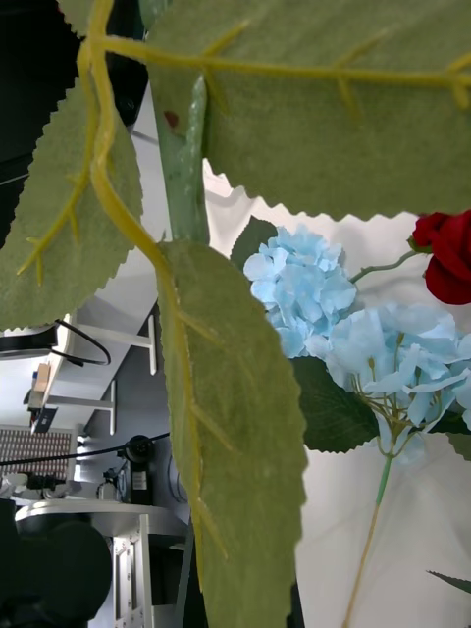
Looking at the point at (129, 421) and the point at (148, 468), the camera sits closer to the point at (148, 468).
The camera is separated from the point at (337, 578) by 354 millimeters.
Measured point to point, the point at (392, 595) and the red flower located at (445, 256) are 269 millimeters apart.
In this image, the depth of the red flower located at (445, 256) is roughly 264 millimeters.
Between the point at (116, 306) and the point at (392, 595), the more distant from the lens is the point at (116, 306).
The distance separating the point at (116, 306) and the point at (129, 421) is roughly 1059 millimeters.
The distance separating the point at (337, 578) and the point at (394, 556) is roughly 73 millimeters.
